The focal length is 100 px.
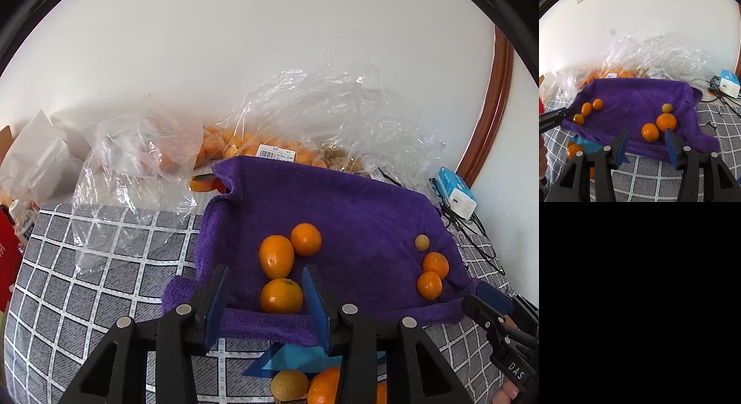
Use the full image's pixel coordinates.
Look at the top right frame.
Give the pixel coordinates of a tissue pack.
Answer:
(729, 85)

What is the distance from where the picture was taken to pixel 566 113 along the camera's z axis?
0.154 m

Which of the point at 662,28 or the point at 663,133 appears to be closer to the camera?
the point at 663,133

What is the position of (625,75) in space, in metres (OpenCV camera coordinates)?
(-0.055, -0.094, 0.348)

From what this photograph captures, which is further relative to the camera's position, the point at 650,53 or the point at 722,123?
the point at 650,53

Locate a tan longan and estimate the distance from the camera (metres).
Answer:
(666, 108), 0.209 metres

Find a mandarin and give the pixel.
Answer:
(666, 122)

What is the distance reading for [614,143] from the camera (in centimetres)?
8.1

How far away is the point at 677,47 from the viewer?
27.9 centimetres

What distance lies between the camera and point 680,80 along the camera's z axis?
291mm

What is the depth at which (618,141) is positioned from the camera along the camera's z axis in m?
0.084

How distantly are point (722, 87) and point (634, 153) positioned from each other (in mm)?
361

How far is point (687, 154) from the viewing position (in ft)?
0.201

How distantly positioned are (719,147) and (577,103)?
391 mm

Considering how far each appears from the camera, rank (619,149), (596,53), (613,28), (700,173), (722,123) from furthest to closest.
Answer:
(596,53) → (613,28) → (722,123) → (700,173) → (619,149)

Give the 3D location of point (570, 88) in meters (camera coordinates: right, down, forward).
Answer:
(-0.300, -0.055, 0.328)

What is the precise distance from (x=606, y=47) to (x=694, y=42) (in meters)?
0.397

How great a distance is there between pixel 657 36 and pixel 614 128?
1.199ft

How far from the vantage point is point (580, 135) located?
0.607 feet

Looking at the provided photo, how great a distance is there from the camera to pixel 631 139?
179 mm

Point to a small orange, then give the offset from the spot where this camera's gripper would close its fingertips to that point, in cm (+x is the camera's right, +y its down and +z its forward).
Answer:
[650,132], offset (0.7, 1.2, 3.5)
